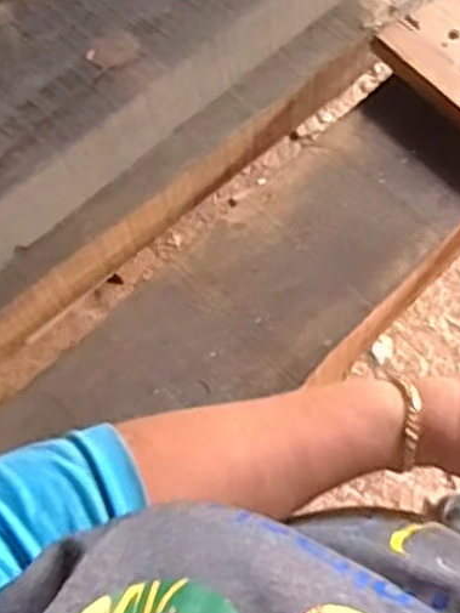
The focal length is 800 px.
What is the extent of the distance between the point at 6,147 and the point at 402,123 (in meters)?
0.302

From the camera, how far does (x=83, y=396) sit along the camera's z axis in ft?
1.854

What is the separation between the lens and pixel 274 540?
0.288 metres

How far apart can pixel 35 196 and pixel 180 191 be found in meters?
0.131

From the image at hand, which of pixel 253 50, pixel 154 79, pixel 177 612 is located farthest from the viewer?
pixel 253 50

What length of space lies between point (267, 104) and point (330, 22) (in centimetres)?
10.4

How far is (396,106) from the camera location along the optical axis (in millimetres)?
625

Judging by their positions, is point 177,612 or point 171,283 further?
point 171,283

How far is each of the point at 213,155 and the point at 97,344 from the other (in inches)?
7.06

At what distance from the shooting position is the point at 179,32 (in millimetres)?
576

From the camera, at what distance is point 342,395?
0.411 metres

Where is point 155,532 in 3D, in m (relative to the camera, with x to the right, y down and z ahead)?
(-0.024, 0.075, 0.286)

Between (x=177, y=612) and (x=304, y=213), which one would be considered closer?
(x=177, y=612)

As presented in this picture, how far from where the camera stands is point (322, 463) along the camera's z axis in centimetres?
39.8

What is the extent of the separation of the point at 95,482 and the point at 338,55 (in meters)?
0.433

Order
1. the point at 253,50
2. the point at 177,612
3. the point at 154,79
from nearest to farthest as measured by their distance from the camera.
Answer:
the point at 177,612 → the point at 154,79 → the point at 253,50

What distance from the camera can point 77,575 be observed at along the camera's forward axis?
25.8 centimetres

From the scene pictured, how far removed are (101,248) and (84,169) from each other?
0.240ft

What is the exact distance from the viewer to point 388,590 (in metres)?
0.292

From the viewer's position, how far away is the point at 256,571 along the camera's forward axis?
27.3cm

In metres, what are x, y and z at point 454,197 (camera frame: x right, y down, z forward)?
(0.172, -0.083, 0.596)

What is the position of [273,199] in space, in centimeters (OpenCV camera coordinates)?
(3.4, -8.3, 60.9)
